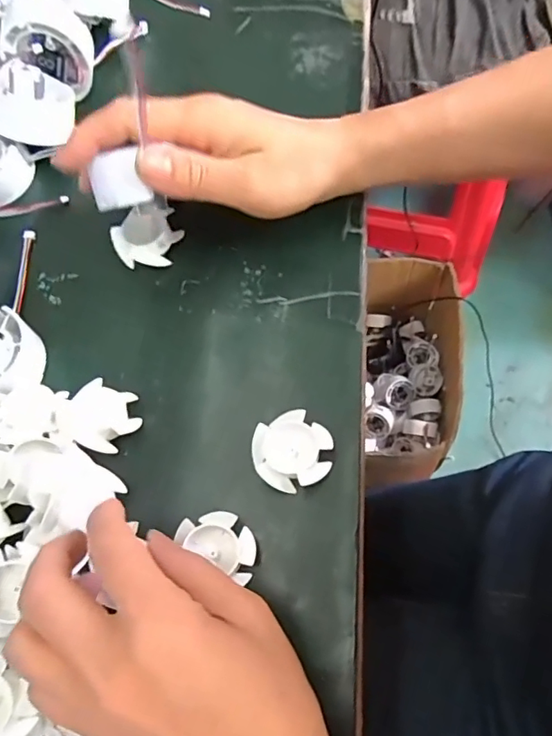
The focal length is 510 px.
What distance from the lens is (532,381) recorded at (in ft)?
3.443

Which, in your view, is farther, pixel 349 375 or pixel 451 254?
pixel 451 254

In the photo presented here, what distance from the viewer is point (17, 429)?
0.876 ft

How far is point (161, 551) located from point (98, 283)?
0.186 m

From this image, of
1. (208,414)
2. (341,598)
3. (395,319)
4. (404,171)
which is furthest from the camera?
(395,319)

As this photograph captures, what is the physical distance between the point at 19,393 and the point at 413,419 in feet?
2.154

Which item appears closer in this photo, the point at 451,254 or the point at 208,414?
the point at 208,414

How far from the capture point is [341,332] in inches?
11.69

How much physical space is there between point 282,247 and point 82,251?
126 millimetres

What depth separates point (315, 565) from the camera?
240 millimetres

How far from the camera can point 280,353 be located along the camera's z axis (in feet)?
0.959

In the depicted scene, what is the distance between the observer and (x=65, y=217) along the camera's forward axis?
352mm

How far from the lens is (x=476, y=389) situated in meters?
1.045

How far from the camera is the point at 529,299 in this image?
1131 mm

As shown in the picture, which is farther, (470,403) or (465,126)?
(470,403)

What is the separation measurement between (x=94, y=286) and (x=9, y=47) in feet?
0.533

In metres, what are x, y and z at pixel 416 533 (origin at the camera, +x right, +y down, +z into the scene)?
(0.146, 0.174, 0.503)

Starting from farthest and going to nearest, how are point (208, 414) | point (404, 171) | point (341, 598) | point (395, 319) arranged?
point (395, 319), point (404, 171), point (208, 414), point (341, 598)

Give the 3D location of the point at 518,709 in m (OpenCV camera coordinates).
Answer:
(0.181, 0.255, 0.339)

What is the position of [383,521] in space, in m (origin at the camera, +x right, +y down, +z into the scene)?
(0.114, 0.165, 0.517)

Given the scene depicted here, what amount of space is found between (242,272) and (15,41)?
0.207 metres

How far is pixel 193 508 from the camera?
0.840ft

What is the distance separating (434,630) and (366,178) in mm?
385
